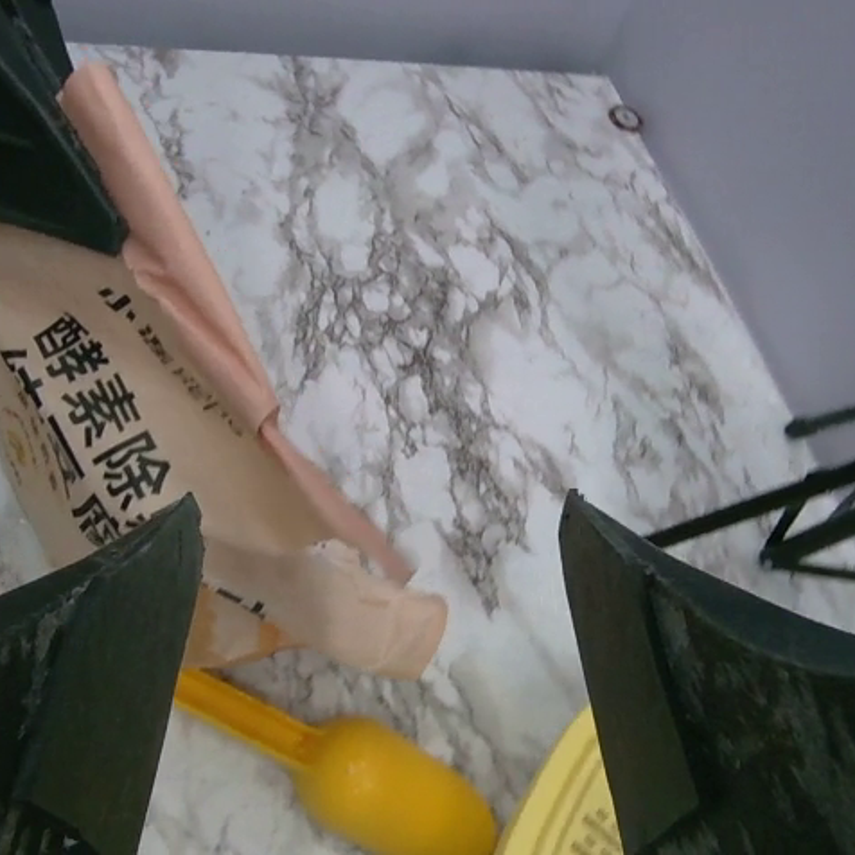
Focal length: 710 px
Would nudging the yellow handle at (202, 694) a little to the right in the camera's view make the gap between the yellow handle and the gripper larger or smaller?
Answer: smaller
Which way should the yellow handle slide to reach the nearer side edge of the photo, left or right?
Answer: left
